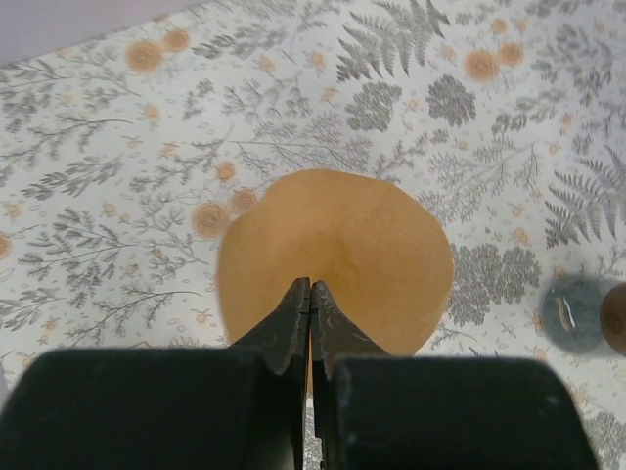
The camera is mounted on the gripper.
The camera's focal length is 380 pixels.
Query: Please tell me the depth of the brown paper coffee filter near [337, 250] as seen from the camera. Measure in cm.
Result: 20
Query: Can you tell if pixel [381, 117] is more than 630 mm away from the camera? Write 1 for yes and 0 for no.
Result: 0
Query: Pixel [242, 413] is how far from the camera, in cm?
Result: 3
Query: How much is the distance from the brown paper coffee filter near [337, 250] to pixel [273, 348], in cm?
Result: 12
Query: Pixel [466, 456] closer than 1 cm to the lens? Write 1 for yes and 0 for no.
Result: 0
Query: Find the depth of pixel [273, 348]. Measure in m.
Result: 0.08
